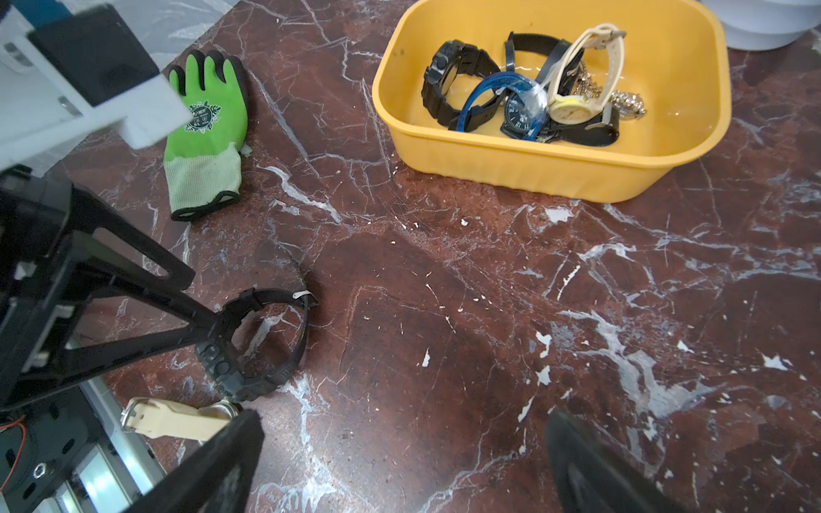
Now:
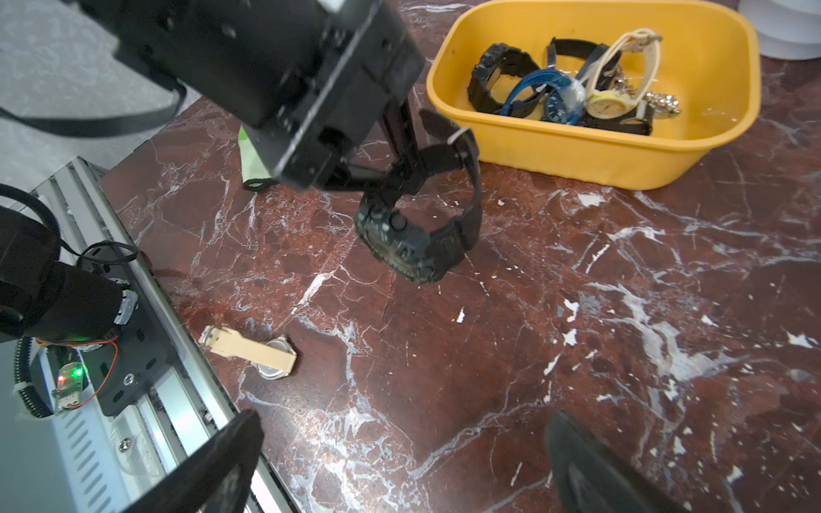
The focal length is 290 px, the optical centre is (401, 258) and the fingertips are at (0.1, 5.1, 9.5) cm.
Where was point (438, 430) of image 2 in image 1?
[406, 496]
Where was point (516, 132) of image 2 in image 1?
[475, 148]
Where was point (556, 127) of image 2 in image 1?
[518, 144]
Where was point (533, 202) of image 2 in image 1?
[498, 220]
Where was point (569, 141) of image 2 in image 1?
[533, 157]
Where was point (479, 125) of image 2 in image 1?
[434, 141]
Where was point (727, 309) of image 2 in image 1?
[702, 332]
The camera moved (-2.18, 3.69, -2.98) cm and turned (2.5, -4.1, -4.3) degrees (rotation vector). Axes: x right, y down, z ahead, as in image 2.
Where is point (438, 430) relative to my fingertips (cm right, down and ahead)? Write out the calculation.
In image 1: (406, 496)
Lens distortion: small
Corrected for the turn = (406, 496) rotated by (-2.5, 4.1, 4.3) degrees = (408, 519)
Parallax in y = 519 - 430 = 89 px
Pixels from centre = 519 - 258 = 261 px
Depth = (focal length * move down - pixels from centre * move ahead) / parallax = (290 * 3.69 - 261 * (-2.98)) / 89 = (1070.1 - (-777.78)) / 89 = 1847.88 / 89 = 20.8 cm
Right of the camera: about 2.7 cm
Down from the camera: about 11.5 cm
Offset = (right, down, depth) - fingertips = (2.7, 11.5, 20.8) - (0.1, 5.1, 9.5) = (2.6, 6.4, 11.3) cm
If I closed now, would that point be between the fingertips? no
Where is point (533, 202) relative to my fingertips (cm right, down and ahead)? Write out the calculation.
In image 1: (498, 220)
Lens distortion: small
Corrected for the turn = (498, 220) rotated by (-2.5, 4.1, 4.3) degrees = (523, 240)
Parallax in y = 240 - 202 = 38 px
Pixels from centre = 240 - 258 = -18 px
Depth = (focal length * move down - pixels from centre * move ahead) / parallax = (290 * 3.69 - (-18) * (-2.98)) / 38 = (1070.1 - 53.64) / 38 = 1016.46 / 38 = 26.7 cm
Right of the camera: about 12.3 cm
Down from the camera: about -4.8 cm
Offset = (right, down, depth) - fingertips = (12.3, -4.8, 26.7) - (0.1, 5.1, 9.5) = (12.2, -9.9, 17.2) cm
If I closed now, would that point be between the fingertips? no
